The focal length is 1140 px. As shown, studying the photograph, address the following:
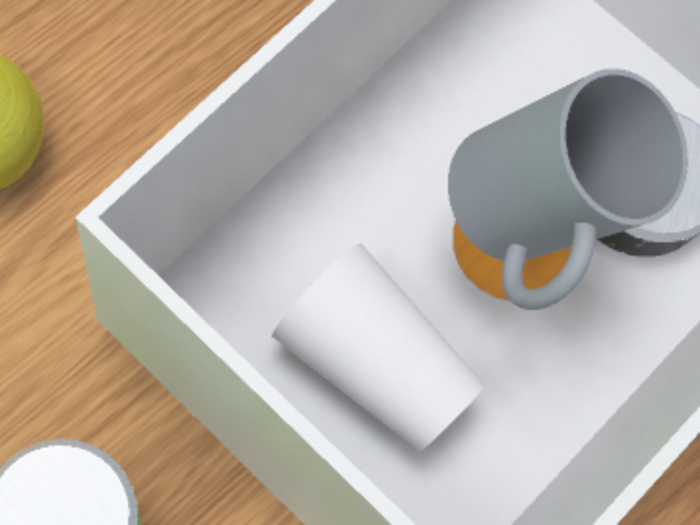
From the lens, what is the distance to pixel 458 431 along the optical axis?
0.671 m

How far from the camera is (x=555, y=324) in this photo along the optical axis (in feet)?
2.301

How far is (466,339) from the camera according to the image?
0.690 m

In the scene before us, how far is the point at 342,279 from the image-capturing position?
61.4 cm

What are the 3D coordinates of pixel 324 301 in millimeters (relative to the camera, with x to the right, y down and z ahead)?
(-14, 21, 611)

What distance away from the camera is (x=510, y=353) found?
0.691 metres

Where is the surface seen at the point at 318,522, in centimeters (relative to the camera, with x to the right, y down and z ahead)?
(-1.6, 13.8, 60.3)

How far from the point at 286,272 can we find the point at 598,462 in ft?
0.682

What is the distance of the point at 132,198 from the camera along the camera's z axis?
52.6 cm

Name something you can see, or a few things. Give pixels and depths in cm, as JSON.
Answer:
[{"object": "cup", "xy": [379, 349], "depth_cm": 61.1}, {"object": "mug", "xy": [540, 190], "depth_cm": 54.8}, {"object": "can", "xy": [63, 520], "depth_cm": 51.6}]

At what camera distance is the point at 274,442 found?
21.20 inches

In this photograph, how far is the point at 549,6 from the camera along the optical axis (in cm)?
77.0
